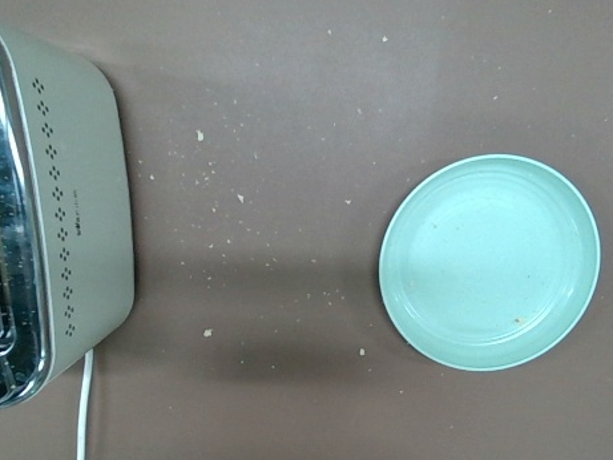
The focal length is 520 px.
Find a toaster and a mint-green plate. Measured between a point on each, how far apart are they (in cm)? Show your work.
Toaster: at (31, 109), depth ≈ 30.3 cm
Mint-green plate: at (488, 265), depth ≈ 48.1 cm
Offset in the image plane ≈ 34.3 cm
Depth offset = 48.1 − 30.3 = 17.8 cm
Total distance = √(offset in the image plane² + depth offset²) = √(34.3² + 17.8²) = 38.6 cm
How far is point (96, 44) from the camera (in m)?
0.444
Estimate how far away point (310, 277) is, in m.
0.490
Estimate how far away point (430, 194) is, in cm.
46.1
